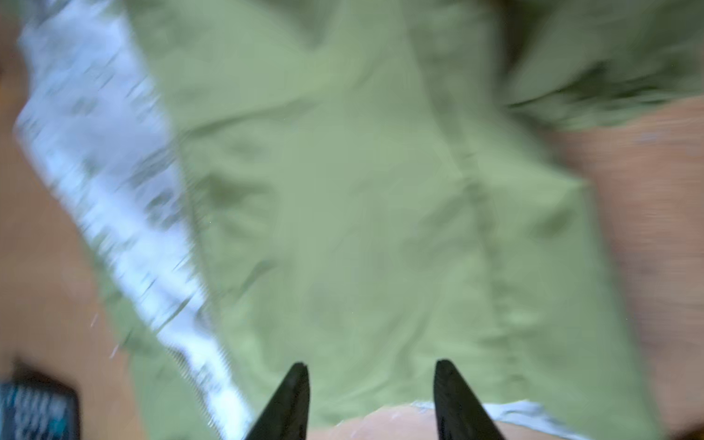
1. Check whether the distance from the camera to the spot at 665,157 is below 8 centimetres.
no
2. How far off is the spot at 375,53 from whoever took this picture in cm?
Seen from the camera, the spot at 375,53 lies at a depth of 19.9 centimetres.
3. Which one is more distant from the lens: the spot at 506,63 or the spot at 189,120?
Seen from the camera, of the spot at 506,63 and the spot at 189,120 the further one is the spot at 189,120.
4. For this image, determine the depth of the spot at 485,360. Report lengths in cm.
The depth of the spot at 485,360 is 21.8 centimetres.
5. What's the z-distance of the spot at 89,281 from the camera in cm?
From where the picture was taken, the spot at 89,281 is about 40.9 centimetres away.
6. depth of the spot at 605,274
Report lengths in cm.
The distance from the camera to the spot at 605,274 comes out to 17.2 centimetres.
